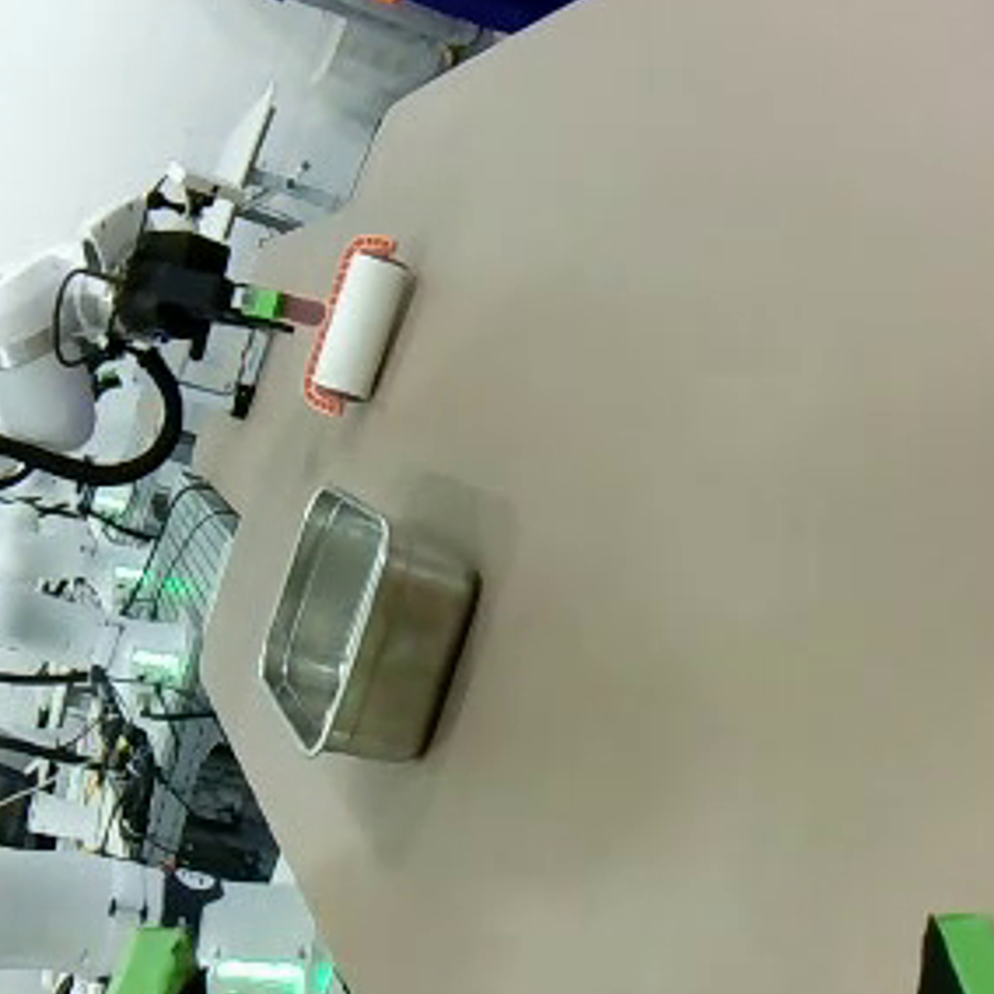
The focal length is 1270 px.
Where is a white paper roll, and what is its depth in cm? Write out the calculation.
Location: (369, 302)
Edge pixels: (335, 394), (385, 259)
Apparent size = sqrt((385 - 335)^2 + (394 - 259)^2) = 144 px
Physical size ≈ 10.4 cm
Depth = focal length * physical size / apparent size = 1270 * 10.4 / 144 = 91.7 cm
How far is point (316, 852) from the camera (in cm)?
74.7
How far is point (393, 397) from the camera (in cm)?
85.5
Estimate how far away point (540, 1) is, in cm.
229.9
